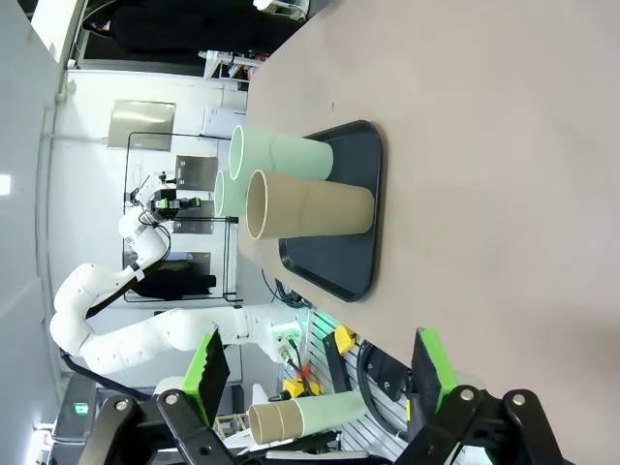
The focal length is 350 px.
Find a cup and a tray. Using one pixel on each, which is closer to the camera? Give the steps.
Cup: pixel (285, 207), depth ≈ 40.0 cm
Tray: pixel (339, 263), depth ≈ 54.6 cm
Compare the depths: 40.0 < 54.6
Closer to the camera: cup
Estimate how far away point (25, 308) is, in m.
2.65
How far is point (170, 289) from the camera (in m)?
4.05
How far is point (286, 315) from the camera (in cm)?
99.2
